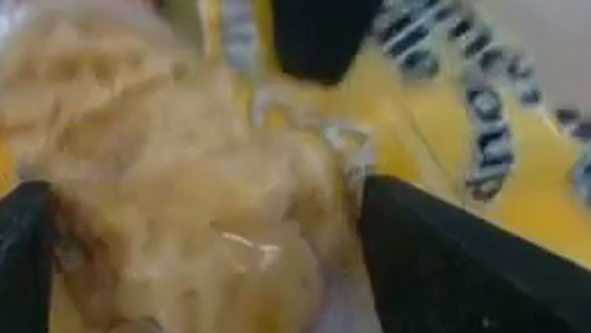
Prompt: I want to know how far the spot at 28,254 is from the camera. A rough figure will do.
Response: The depth is 0.08 metres.

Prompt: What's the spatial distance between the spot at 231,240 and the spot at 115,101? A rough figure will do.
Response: Estimated: 0.03 metres.

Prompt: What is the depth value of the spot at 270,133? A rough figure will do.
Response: Its depth is about 0.11 metres.

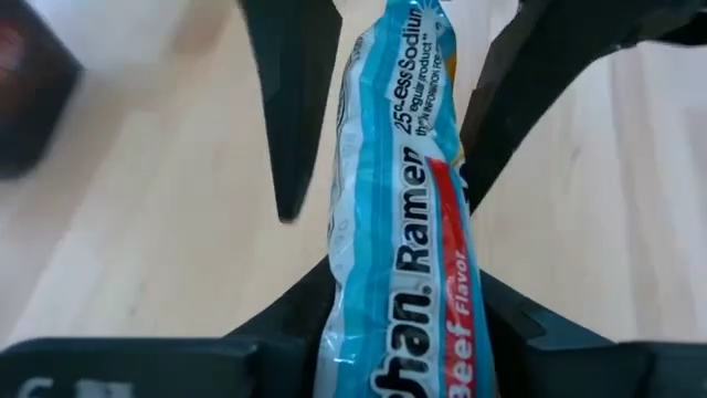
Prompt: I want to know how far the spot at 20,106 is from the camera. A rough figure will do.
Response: The depth is 0.27 metres.

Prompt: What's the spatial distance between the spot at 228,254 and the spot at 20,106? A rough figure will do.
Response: Estimated: 0.20 metres.

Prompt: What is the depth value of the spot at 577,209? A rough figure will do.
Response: Its depth is about 0.22 metres.

